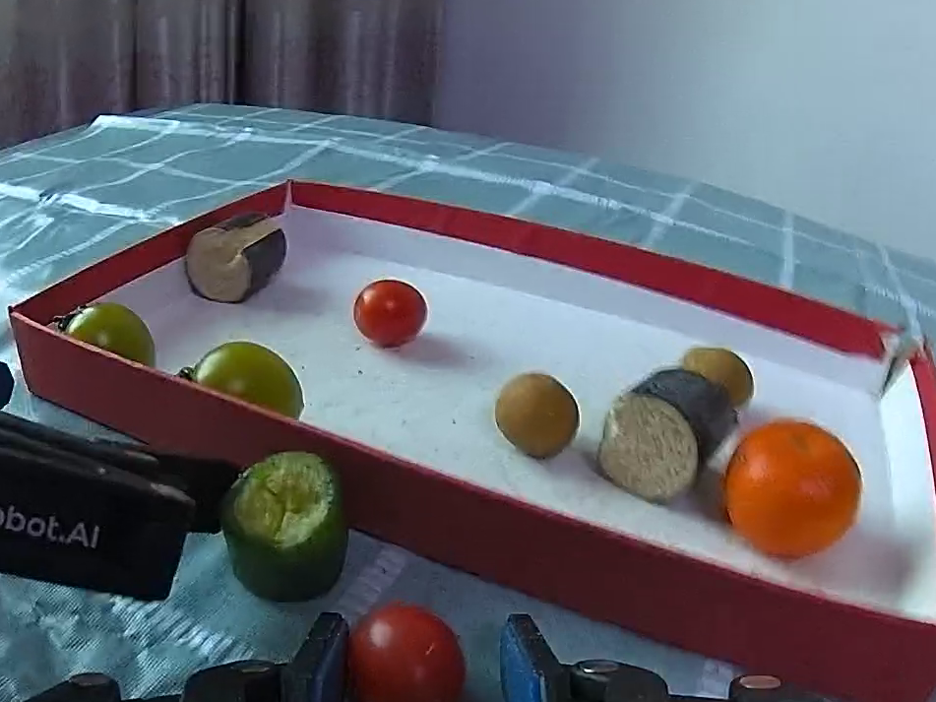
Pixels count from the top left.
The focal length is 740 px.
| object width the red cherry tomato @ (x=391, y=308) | 2.8 cm |
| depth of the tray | 14.3 cm |
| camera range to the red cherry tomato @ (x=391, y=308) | 27.5 cm |
